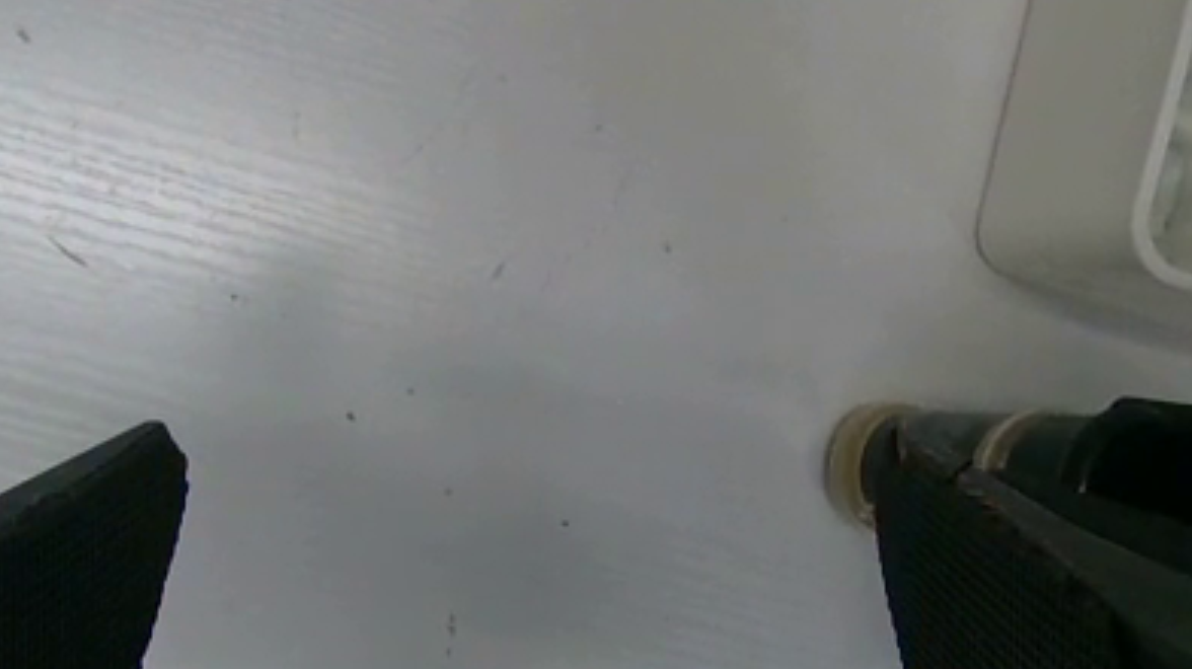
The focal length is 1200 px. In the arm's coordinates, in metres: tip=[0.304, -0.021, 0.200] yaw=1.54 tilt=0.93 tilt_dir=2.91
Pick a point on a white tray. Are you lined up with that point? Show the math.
White tray: pixel (1071, 159)
Spot straight below the gripper: (375, 381)
Gap right in the picture ≈ 0.182 m
Gap up in the picture ≈ 0.063 m
Picture right, in the arm's axes = (cos(yaw), sin(yaw)) = (cos(1.54), sin(1.54)) = (0.031, 1.000)
Picture up, in the arm's axes = (-sin(yaw), cos(yaw)) = (-1.000, 0.031)
Move = gap right × picture right + gap up × picture up = 0.182 × (0.031, 1.000) + 0.063 × (-1.000, 0.031) = (-0.057, 0.184) m
New position = tip + move = (0.304, -0.021) + (-0.057, 0.184) = (0.247, 0.163) m
Distance to move = √((-0.057)² + 0.184²) = 0.193 m
Lined up (within 0.02 m)? 0.193 ≥ 0.02, so no
